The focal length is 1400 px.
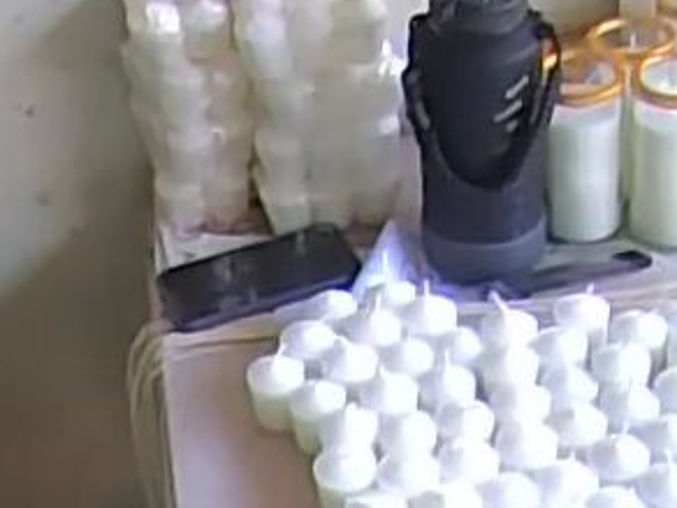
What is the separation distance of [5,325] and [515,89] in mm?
609

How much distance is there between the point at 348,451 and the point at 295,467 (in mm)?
66

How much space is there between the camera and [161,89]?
3.751 feet

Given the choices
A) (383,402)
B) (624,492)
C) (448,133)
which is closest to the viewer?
(624,492)

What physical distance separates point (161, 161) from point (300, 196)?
0.123 meters

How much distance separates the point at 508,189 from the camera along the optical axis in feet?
3.491

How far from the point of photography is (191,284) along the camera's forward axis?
1.199m

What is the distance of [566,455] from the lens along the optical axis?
35.44 inches

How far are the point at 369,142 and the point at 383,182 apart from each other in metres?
0.048

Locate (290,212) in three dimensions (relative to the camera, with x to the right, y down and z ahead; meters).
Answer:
(-0.040, -0.035, 1.183)

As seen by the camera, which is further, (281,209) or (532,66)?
(281,209)

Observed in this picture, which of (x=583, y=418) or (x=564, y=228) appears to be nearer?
(x=583, y=418)

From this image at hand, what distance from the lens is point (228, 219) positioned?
122.1cm

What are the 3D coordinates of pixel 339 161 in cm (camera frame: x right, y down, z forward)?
(0.1, -7.6, 114.3)

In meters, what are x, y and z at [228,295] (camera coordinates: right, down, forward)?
(-0.094, 0.036, 1.205)

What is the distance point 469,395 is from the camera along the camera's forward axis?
96.1cm

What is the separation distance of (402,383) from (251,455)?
115 millimetres

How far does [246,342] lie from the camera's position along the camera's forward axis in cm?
105.6

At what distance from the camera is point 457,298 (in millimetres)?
1095

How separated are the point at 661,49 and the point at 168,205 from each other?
1.432 feet

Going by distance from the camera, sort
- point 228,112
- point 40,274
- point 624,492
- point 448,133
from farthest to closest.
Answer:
point 40,274, point 228,112, point 448,133, point 624,492

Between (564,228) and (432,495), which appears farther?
(564,228)

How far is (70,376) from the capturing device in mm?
1411
